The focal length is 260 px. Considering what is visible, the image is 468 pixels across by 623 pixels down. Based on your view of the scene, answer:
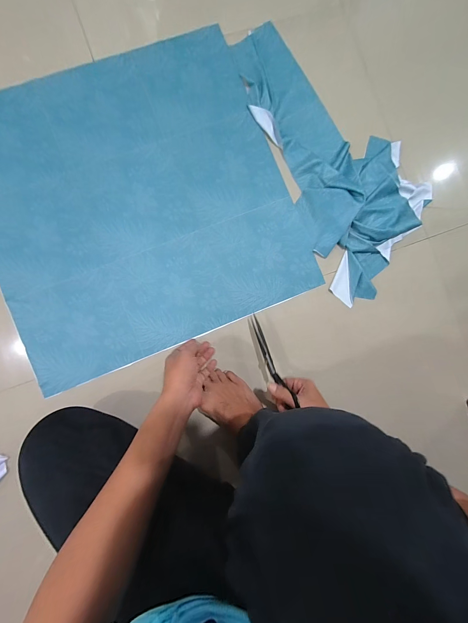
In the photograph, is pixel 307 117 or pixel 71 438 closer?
pixel 71 438

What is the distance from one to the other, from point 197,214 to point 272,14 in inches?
77.98

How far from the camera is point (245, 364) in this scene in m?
0.588

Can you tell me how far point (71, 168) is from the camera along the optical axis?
1.856 ft

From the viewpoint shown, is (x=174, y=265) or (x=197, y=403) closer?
(x=197, y=403)

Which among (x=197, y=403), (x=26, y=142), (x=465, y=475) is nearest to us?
(x=197, y=403)

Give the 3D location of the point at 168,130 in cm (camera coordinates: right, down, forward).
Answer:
(-14.6, -40.3, 58.4)

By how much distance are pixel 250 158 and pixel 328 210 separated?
0.698 ft

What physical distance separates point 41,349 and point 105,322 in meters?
0.140

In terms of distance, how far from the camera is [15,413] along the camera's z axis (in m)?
0.535

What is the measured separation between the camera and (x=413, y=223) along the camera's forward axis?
60.5 centimetres

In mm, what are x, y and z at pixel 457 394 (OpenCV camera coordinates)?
(542, 201, 638)

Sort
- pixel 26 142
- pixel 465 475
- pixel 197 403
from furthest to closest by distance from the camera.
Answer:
pixel 465 475, pixel 26 142, pixel 197 403

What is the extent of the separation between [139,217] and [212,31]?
1.480 ft

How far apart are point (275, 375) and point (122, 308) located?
13.87 inches

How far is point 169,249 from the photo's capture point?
1.899ft

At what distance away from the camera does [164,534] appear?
43.3 cm

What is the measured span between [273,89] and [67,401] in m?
0.818

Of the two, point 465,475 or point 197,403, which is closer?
point 197,403

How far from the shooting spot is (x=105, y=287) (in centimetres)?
56.6

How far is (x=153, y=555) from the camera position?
0.412 m

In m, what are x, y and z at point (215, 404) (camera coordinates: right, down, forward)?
(-0.036, 0.183, 0.518)

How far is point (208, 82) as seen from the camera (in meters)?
0.592
